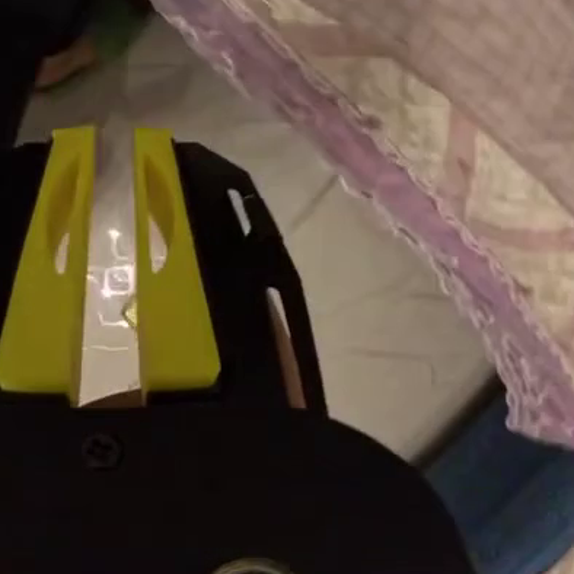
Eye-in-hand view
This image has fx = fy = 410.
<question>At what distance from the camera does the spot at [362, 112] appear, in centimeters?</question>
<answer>38.3 cm</answer>
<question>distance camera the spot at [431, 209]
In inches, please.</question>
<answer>18.5 in</answer>
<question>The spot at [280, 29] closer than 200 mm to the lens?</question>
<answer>nope</answer>
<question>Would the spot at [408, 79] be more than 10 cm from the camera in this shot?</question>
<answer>yep</answer>
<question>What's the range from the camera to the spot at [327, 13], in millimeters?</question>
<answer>298 mm</answer>
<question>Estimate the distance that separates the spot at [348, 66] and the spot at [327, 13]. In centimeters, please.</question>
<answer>5.2 cm</answer>
